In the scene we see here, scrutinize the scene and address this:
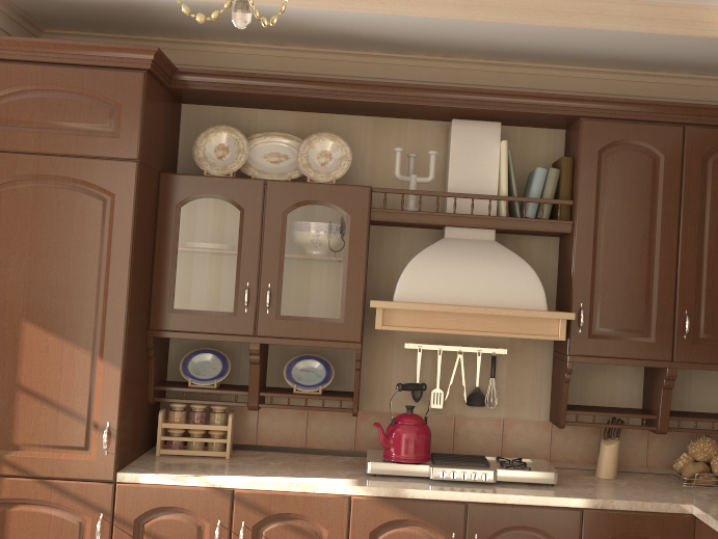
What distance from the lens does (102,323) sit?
3237mm

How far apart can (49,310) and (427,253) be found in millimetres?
1376

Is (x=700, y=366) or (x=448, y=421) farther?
(x=448, y=421)

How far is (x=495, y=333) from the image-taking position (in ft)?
11.1

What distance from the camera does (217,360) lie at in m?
3.71

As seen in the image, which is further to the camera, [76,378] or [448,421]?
[448,421]

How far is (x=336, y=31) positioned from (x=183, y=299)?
3.87ft

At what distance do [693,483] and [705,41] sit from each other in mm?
1674

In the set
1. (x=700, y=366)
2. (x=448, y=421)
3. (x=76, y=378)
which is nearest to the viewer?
(x=76, y=378)

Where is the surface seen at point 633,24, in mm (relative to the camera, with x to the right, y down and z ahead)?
(979, -876, 3238)

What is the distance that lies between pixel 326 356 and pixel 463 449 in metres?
0.68

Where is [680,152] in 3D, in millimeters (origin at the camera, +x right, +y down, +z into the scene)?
(1244, -455, 3508)

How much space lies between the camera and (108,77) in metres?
3.25

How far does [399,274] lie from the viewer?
3820 millimetres

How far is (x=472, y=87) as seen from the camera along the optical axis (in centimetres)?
382

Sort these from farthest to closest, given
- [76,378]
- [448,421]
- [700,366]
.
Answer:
1. [448,421]
2. [700,366]
3. [76,378]

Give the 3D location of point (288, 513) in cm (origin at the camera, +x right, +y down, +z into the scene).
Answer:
(-24, 84, 321)

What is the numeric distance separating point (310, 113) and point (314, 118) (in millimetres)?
28

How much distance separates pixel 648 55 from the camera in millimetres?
3538

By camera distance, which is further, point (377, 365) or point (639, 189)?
point (377, 365)

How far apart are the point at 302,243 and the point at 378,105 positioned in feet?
2.03

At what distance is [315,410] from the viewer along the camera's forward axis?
3.80 m

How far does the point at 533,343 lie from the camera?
3.80 metres
